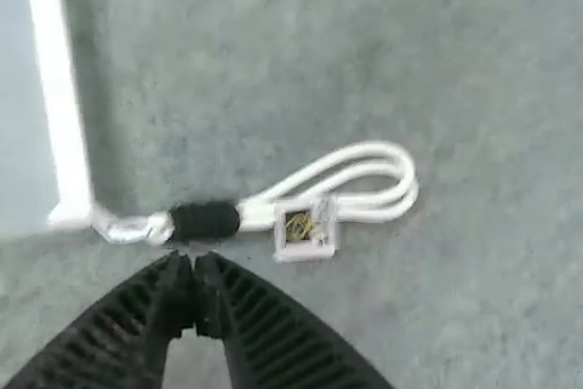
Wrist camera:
For the white tag at <304, 222>, the width is 3.0 centimeters.
In this image, the depth of the white tag at <304, 222> is roughly 25.3 centimeters.
